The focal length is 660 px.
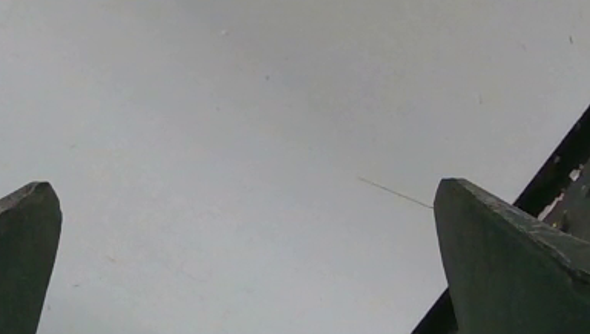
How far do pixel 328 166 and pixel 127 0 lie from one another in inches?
4.99

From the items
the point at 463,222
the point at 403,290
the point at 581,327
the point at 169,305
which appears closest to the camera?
the point at 581,327

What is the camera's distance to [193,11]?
1.023ft

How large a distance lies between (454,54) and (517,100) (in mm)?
43

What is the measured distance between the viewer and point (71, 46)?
299 millimetres

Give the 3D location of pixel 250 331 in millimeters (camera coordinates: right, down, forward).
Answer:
(-22, 79, 327)

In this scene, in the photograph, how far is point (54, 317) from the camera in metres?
0.30

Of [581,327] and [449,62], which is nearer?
[581,327]

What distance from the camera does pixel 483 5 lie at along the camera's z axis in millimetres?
349

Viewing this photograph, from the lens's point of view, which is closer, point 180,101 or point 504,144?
point 180,101

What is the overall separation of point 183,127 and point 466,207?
20.3 centimetres

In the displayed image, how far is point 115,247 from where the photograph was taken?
30.9 centimetres

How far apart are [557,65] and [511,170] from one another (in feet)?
0.21

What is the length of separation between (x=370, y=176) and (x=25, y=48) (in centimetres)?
17.8

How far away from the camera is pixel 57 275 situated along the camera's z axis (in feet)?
0.99

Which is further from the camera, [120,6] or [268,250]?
[268,250]

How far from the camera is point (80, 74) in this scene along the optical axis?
0.986 ft

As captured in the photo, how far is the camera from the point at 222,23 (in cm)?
31.6

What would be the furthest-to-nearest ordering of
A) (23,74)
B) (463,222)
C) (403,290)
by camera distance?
(403,290) > (23,74) > (463,222)

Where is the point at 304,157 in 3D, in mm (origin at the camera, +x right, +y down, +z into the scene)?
(4, -5, 329)

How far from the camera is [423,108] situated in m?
0.34

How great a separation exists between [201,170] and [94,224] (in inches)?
2.20

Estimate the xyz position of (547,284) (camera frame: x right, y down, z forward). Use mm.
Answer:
(36, 16, 98)
